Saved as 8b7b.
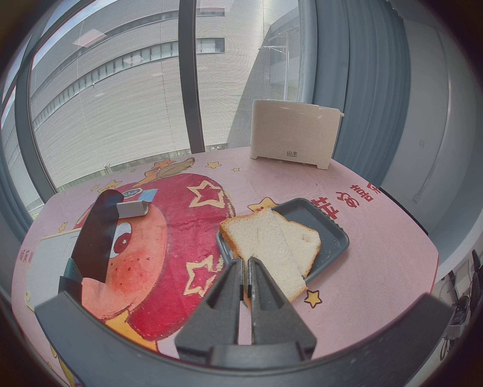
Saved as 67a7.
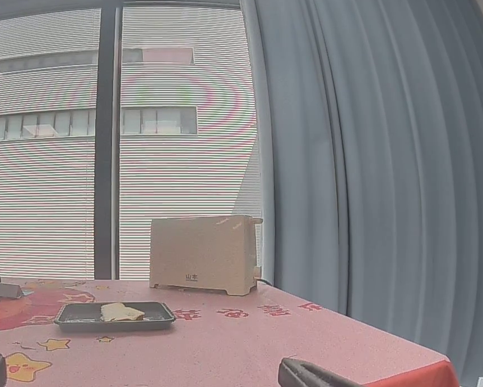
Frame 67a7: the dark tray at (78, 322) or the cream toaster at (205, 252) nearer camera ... The dark tray
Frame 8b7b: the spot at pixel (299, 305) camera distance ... 99 millimetres
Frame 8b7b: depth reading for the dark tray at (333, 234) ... 157 millimetres
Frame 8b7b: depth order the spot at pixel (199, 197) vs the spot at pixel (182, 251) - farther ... The spot at pixel (199, 197)
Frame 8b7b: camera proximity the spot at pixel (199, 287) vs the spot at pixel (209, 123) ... The spot at pixel (199, 287)
